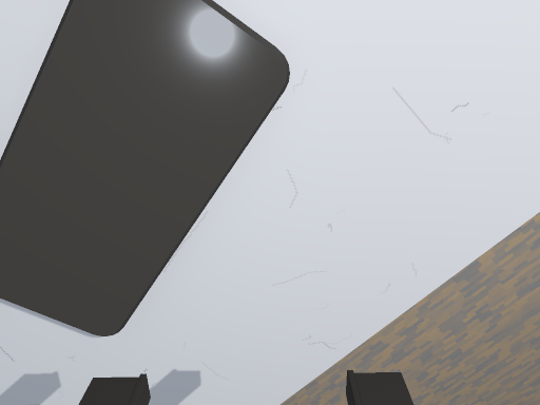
Input: How far do you reckon the spot at (158, 306) is from the phone at (124, 151)? In metres, please.
Output: 0.086m
Input: Which sits closer to the camera, the spot at (495, 267) or the spot at (156, 294), in this frame?
Output: the spot at (156, 294)
Input: Give the depth of the spot at (427, 213) relative to the camera. In metres, please.
Output: 0.190m
